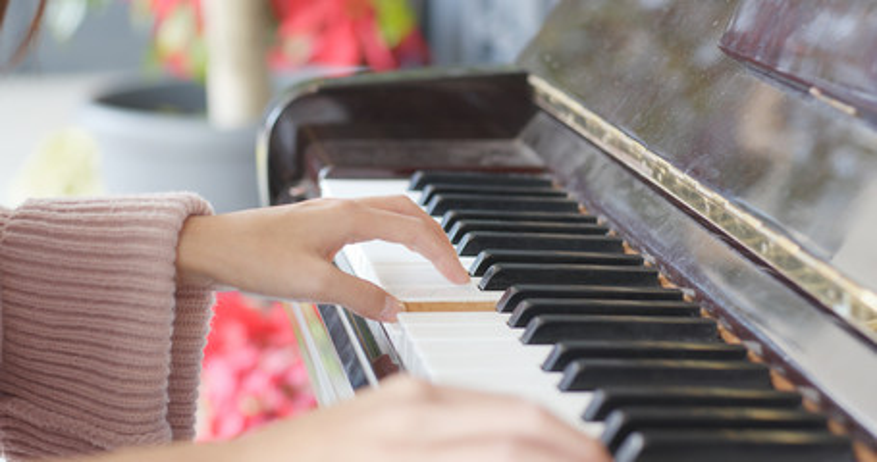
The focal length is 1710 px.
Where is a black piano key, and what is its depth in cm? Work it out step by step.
Pixel: (704, 420)
Edges: (606, 424), (823, 418)
Size in the image = √((823 − 606)² + (424 − 418)²) = 217 px
Real size ≈ 8.5 cm
Depth = focal length × real size ÷ size in the image = 1710 × 8.5 ÷ 217 = 67.0 cm
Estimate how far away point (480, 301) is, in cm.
80.8
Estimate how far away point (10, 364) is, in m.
0.893
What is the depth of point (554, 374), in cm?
72.6
